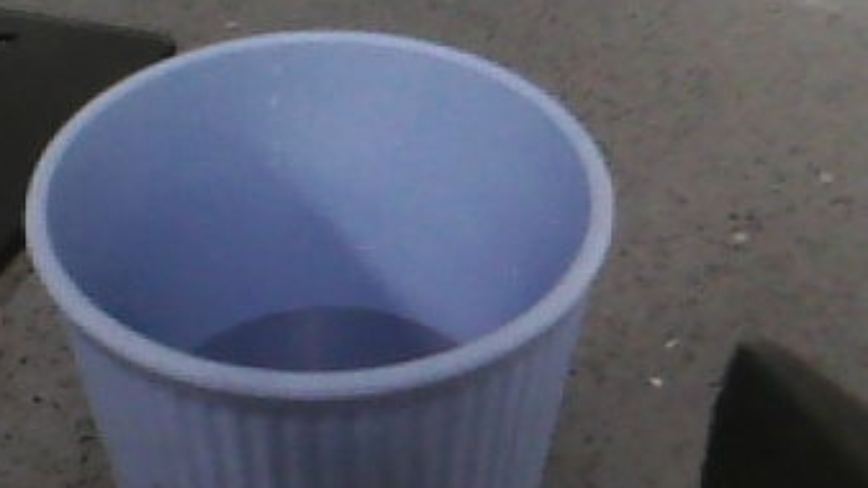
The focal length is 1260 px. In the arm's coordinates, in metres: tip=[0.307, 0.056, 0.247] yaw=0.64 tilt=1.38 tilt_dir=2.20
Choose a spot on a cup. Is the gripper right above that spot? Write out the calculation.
Cup: pixel (317, 381)
Where the gripper would land: below the picture
Gap right in the picture ≈ -0.005 m
Gap up in the picture ≈ 0.028 m
Picture right, in the arm's axes = (cos(yaw), sin(yaw)) = (cos(0.64), sin(0.64)) = (0.802, 0.597)
Picture up, in the arm's axes = (-sin(yaw), cos(yaw)) = (-0.597, 0.802)
Move = gap right × picture right + gap up × picture up = -0.005 × (0.802, 0.597) + 0.028 × (-0.597, 0.802) = (-0.021, 0.019) m
New position = tip + move = (0.307, 0.056) + (-0.021, 0.019) = (0.286, 0.075) m
Distance to move = √((-0.021)² + 0.019²) = 0.028 m
Lined up (within 0.02 m)? 0.028 ≥ 0.02, so no
